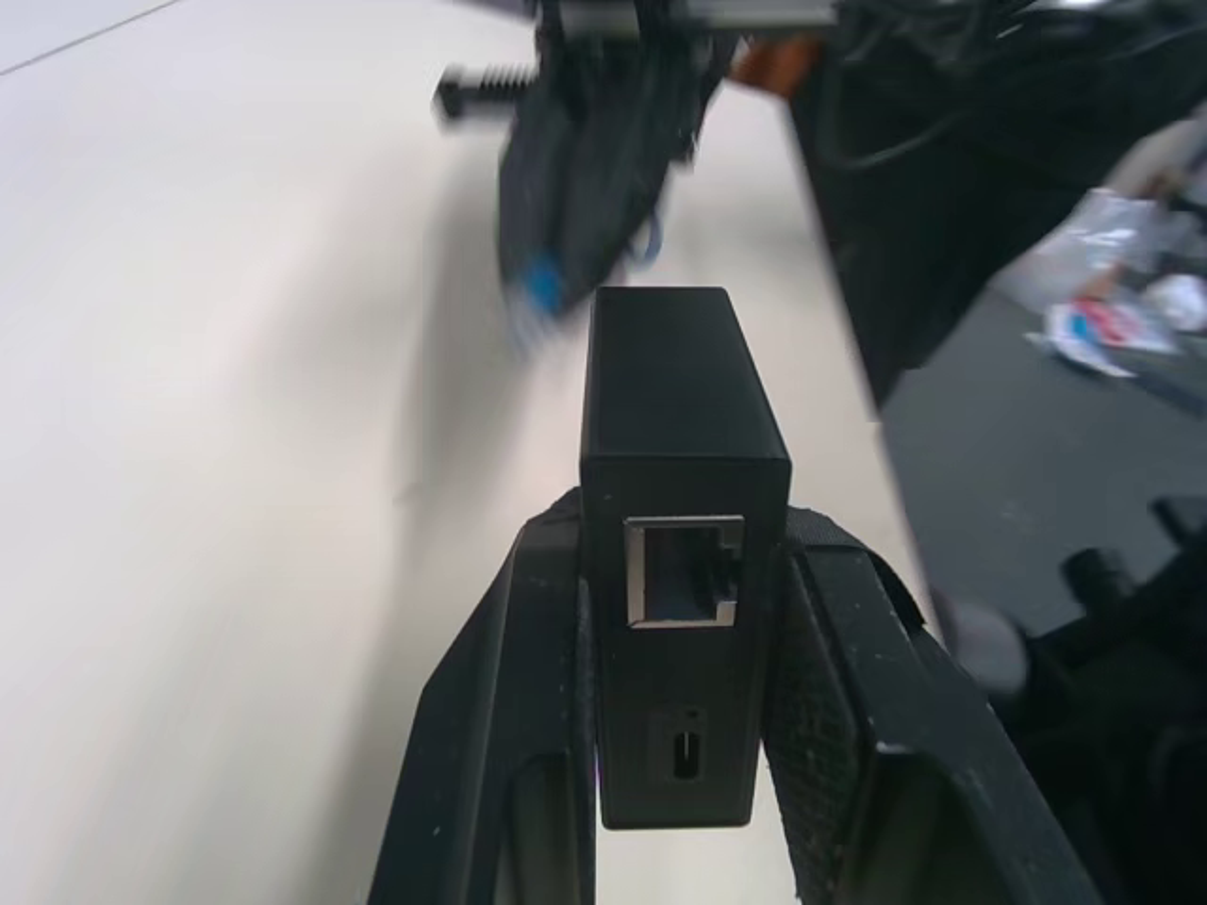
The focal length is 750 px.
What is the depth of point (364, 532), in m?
0.195
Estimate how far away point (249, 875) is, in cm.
13.7
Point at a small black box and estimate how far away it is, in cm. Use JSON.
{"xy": [685, 457], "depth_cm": 7.2}
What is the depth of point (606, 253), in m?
0.163
